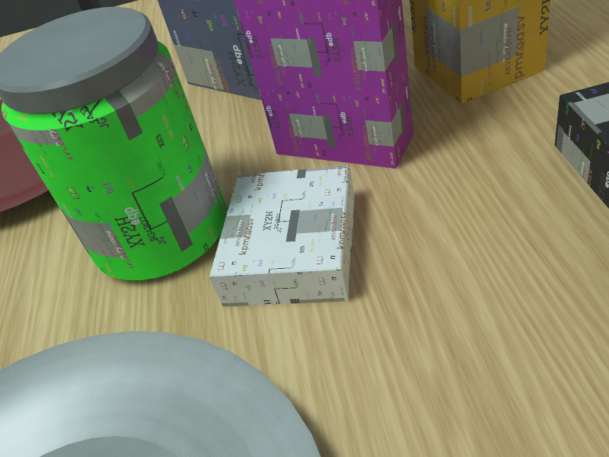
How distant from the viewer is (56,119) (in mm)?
285

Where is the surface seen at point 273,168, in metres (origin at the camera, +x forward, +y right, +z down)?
(0.420, -0.021, -0.041)

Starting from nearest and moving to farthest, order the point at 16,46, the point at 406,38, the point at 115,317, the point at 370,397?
the point at 370,397, the point at 16,46, the point at 115,317, the point at 406,38

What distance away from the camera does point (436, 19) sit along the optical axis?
0.417 meters

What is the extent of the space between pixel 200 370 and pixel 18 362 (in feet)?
0.320

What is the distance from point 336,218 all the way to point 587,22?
29.3cm

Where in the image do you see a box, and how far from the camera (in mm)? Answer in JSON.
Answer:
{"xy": [286, 238], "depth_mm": 329}

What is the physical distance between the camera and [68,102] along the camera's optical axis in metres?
0.280

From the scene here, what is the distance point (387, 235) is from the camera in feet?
1.158

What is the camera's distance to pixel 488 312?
0.990 feet

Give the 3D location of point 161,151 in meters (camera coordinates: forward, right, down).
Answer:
(0.313, -0.073, -0.039)

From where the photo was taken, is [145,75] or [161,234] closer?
[145,75]

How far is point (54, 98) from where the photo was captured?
0.278 m

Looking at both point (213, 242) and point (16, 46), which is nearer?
point (16, 46)

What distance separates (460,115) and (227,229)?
187 millimetres

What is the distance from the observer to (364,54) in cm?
34.4

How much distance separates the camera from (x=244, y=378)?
0.278m

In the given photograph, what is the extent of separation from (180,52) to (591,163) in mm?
327
